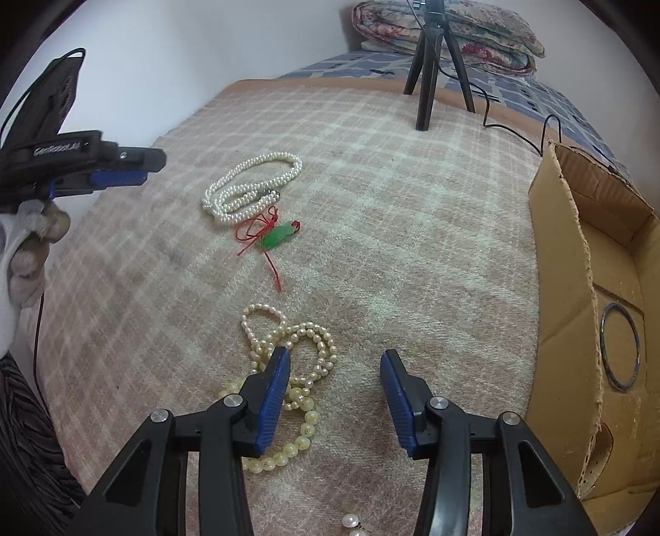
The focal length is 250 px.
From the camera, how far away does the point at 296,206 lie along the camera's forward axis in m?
0.194

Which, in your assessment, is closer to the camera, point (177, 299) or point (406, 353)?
point (406, 353)

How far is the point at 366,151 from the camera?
0.735 feet

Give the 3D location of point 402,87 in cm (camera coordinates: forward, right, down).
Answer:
(33.3, 12.5, -35.2)

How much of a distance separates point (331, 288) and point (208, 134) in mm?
352

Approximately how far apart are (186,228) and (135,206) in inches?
5.44

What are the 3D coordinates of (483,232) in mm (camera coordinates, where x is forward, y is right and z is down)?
(160, 111, -40)

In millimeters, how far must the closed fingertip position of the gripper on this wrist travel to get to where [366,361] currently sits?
17

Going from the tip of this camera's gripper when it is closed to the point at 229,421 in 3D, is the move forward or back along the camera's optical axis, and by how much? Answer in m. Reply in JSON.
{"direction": "back", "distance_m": 0.061}

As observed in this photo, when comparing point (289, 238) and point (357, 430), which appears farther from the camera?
point (289, 238)

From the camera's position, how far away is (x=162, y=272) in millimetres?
182

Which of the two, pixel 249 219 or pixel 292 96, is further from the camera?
pixel 292 96

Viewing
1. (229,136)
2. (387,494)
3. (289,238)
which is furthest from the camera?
(229,136)

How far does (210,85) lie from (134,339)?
1.932 ft

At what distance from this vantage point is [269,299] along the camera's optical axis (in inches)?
6.09

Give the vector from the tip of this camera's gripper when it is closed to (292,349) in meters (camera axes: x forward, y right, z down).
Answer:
(0.008, -0.023, -0.001)

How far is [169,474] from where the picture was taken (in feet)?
0.152

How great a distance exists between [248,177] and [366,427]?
0.776 ft

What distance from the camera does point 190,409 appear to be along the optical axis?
4.94 inches

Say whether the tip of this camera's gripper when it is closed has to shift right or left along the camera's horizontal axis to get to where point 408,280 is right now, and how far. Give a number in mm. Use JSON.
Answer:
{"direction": "right", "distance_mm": 45}

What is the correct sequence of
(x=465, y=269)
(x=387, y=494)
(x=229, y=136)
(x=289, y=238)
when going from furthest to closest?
(x=229, y=136) → (x=289, y=238) → (x=465, y=269) → (x=387, y=494)

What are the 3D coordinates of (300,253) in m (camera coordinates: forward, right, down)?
(0.169, -0.021, -0.022)

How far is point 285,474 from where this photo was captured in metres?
0.104

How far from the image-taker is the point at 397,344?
5.15 inches

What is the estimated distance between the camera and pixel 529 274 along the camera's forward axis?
0.453 ft

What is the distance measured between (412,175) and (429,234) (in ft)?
0.233

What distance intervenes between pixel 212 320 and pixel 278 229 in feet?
0.264
